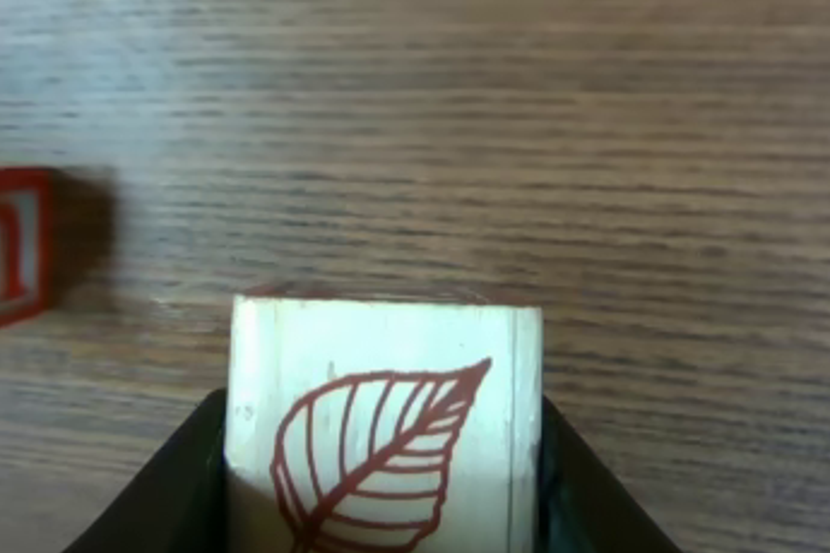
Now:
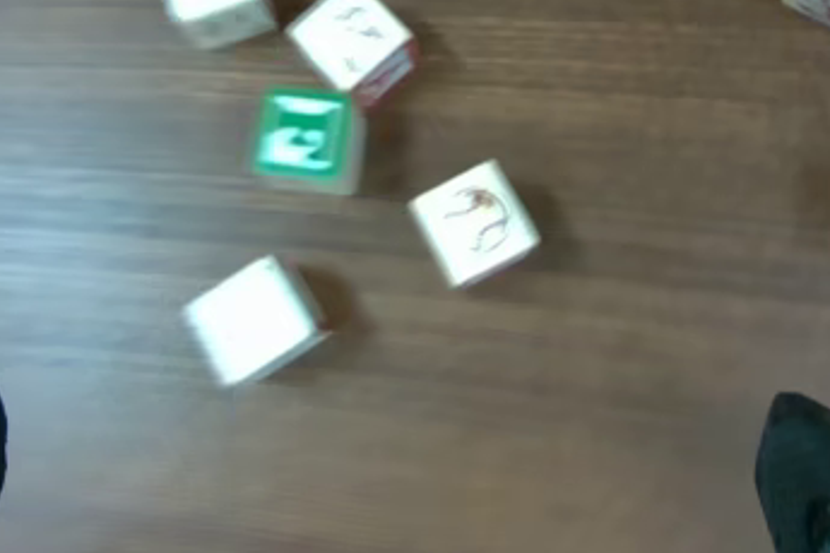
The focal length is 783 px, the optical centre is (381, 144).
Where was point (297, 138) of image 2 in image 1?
out of view
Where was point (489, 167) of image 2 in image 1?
out of view
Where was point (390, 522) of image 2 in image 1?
[459, 8]
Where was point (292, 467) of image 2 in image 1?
out of view
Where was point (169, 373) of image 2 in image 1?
out of view
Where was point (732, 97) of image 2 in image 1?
out of view
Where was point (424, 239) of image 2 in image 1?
out of view
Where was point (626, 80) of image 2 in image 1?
out of view
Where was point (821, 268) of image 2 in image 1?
out of view
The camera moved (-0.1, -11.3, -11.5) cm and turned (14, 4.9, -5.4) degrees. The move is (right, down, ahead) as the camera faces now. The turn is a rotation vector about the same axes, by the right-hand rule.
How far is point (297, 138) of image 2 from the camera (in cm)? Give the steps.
Match in image 1: out of view, so can't triangulate
Depth by eye ≈ 26.0 cm
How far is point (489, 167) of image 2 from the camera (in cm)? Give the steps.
Match in image 1: out of view, so can't triangulate
Depth by eye ≈ 24.9 cm
